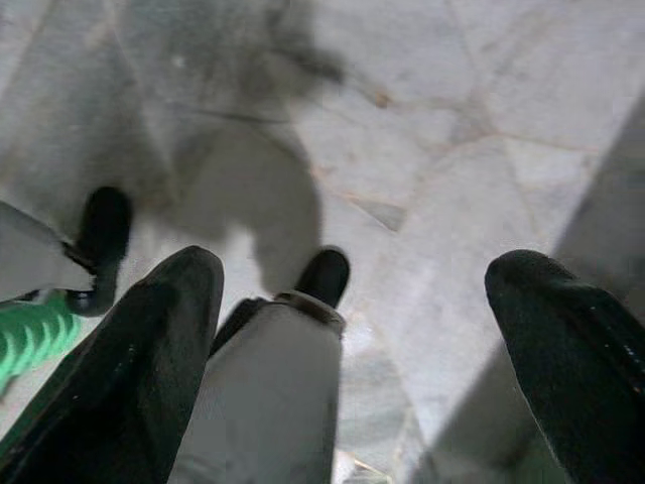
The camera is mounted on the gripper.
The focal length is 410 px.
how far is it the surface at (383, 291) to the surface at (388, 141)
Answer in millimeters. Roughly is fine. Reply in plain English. Straight line: 233mm.
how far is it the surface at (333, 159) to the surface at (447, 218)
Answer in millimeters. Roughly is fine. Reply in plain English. Straight line: 201mm.
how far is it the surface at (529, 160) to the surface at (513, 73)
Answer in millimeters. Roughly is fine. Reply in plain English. Straight line: 136mm.
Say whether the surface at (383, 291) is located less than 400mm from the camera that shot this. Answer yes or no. no
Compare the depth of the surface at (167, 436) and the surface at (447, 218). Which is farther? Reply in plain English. Probably the surface at (447, 218).
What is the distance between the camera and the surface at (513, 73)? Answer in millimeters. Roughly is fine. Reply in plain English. The camera is 630mm from the surface at (513, 73).
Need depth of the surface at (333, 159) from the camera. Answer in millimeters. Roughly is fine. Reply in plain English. Maybe 632mm.
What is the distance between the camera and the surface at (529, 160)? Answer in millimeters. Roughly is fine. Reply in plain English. Maybe 634mm.
